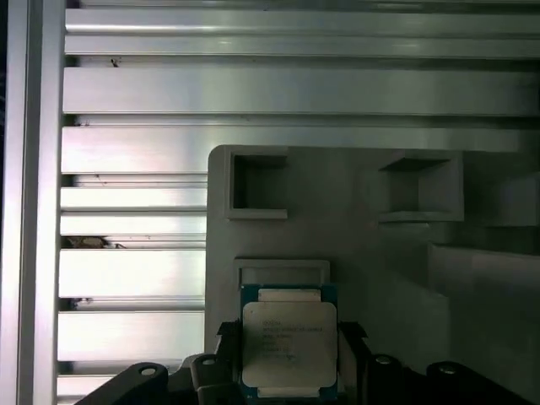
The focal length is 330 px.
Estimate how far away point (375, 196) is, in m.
0.212
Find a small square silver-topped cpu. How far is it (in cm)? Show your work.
Pixel: (289, 358)
Opposite edges: (244, 348), (336, 348)
Apparent size = 336 - 244 = 92 px
Physical size ≈ 4.0 cm
Depth = focal length * physical size / apparent size = 330 * 4.0 / 92 = 14.3 cm
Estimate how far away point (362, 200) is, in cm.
21.2
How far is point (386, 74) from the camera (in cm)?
22.2
